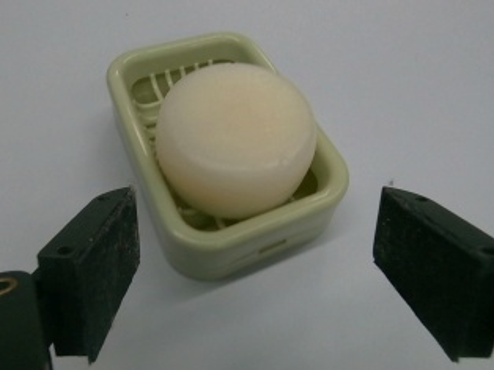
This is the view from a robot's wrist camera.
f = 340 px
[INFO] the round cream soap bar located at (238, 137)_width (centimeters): 6.5
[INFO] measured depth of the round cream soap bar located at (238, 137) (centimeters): 13.3
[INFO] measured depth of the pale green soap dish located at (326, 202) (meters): 0.139
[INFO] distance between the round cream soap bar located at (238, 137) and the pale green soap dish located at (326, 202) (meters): 0.044
